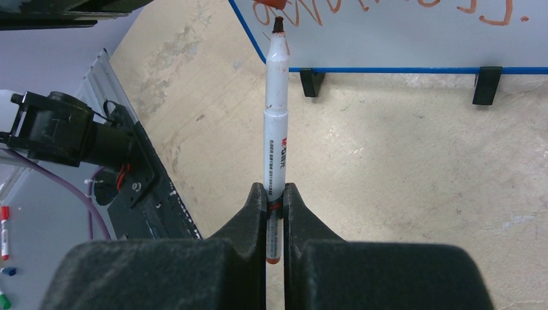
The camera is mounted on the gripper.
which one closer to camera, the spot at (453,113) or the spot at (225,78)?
The spot at (453,113)
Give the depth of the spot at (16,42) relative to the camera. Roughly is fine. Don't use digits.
Fifty-two centimetres
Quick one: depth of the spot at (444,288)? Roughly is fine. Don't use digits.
Three centimetres
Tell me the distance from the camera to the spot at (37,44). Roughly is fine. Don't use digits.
Fifty-four centimetres
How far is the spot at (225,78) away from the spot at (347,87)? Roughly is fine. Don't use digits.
Eighteen centimetres
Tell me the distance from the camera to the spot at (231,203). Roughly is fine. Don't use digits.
Thirty-three centimetres
